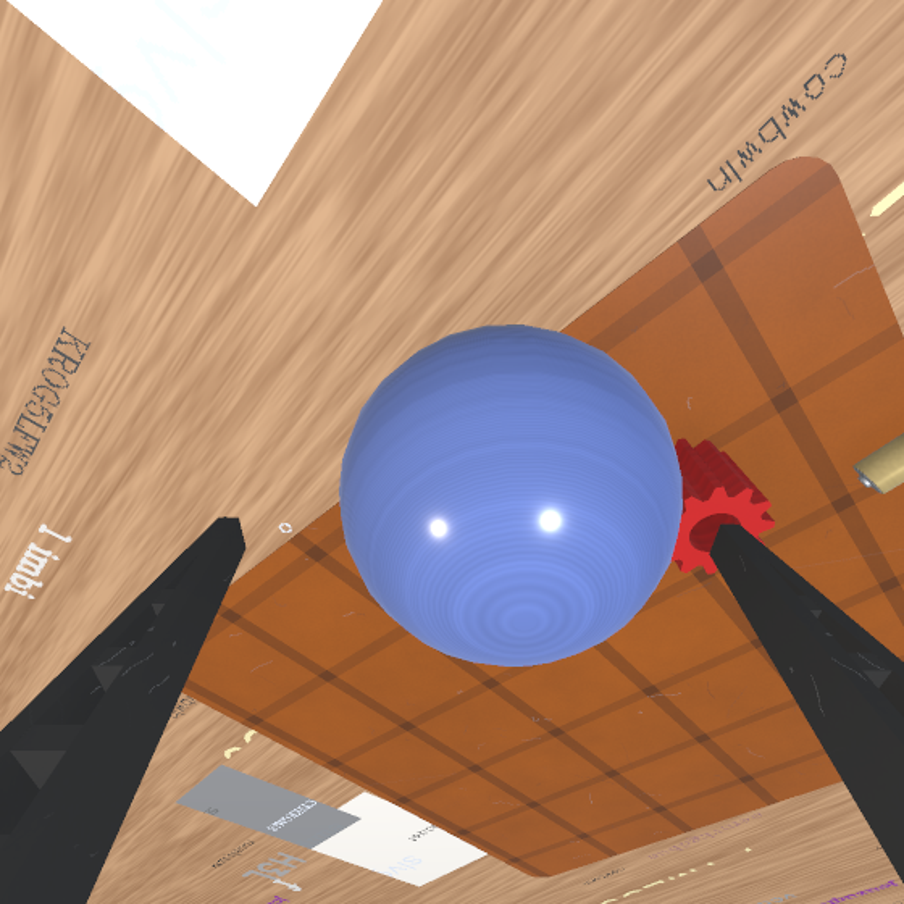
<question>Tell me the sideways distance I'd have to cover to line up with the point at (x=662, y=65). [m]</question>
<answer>right by 0.035 metres</answer>
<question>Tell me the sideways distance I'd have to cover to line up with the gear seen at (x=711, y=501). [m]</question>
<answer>right by 0.058 metres</answer>
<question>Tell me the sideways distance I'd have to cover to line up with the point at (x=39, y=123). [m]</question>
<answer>left by 0.092 metres</answer>
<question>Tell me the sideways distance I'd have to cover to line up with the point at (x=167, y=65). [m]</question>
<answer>left by 0.062 metres</answer>
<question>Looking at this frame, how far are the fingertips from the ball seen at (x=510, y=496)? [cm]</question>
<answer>4.2 centimetres</answer>
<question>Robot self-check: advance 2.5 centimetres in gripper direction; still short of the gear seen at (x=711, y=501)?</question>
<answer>no</answer>
